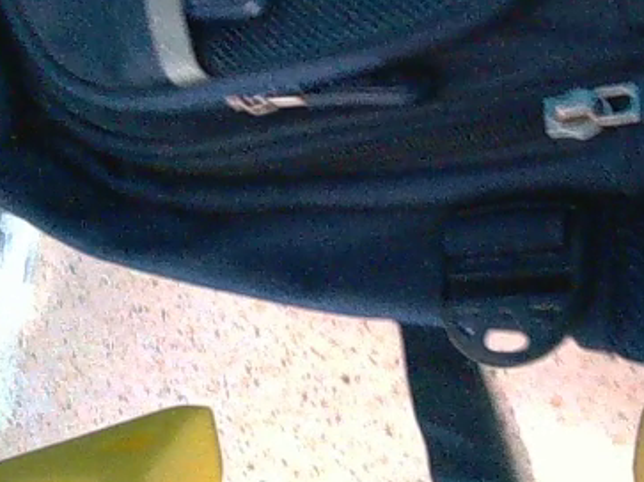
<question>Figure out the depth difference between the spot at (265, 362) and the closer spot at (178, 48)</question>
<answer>11.5 centimeters</answer>
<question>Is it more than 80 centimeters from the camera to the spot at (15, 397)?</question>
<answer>Nope</answer>
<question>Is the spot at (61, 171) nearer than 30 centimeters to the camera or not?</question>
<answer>Yep</answer>
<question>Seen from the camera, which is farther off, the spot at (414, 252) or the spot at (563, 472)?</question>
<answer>The spot at (563, 472)</answer>
